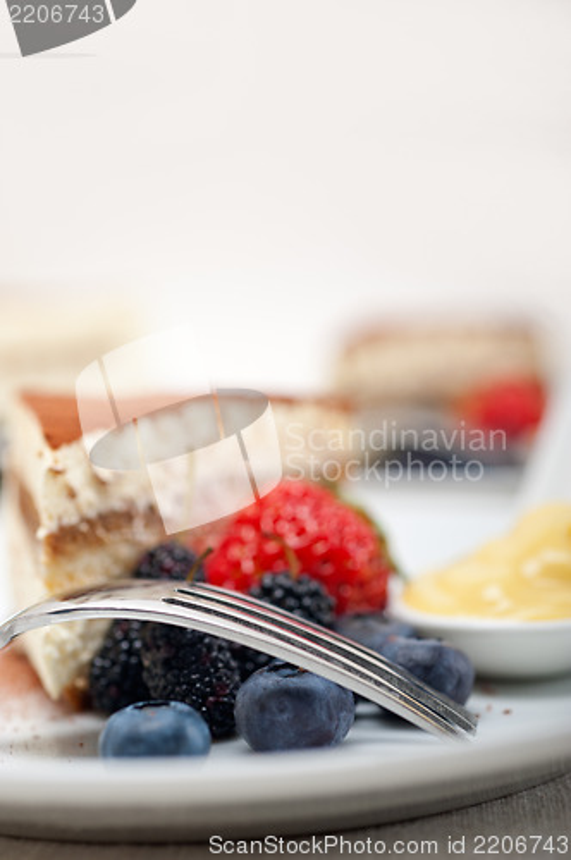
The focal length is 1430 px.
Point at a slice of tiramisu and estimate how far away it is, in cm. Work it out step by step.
Position in the image: (140, 489)
Edge pixels: (12, 561), (332, 399)
Size in pixels = sqrt((332 - 12)^2 + (561 - 399)^2) = 359 px
Physical size ≈ 5.8 cm
Distance from the camera = focal length * physical size / size in pixels = 1430 * 5.8 / 359 = 23.1 cm
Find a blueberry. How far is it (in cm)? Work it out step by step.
Position in the image: (293, 709)
Edge pixels: (236, 707), (353, 712)
Size in pixels = sqrt((353 - 236)^2 + (712 - 707)^2) = 117 px
Physical size ≈ 1.6 cm
Distance from the camera = focal length * physical size / size in pixels = 1430 * 1.6 / 117 = 19.6 cm
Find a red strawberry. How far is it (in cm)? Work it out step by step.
Position in the image: (312, 544)
Edge pixels: (226, 532), (391, 563)
Size in pixels = sqrt((391 - 226)^2 + (563 - 532)^2) = 168 px
Physical size ≈ 2.9 cm
Distance from the camera = focal length * physical size / size in pixels = 1430 * 2.9 / 168 = 24.7 cm
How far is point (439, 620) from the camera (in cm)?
23.6
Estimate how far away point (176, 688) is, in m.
0.204
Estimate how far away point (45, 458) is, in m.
0.231
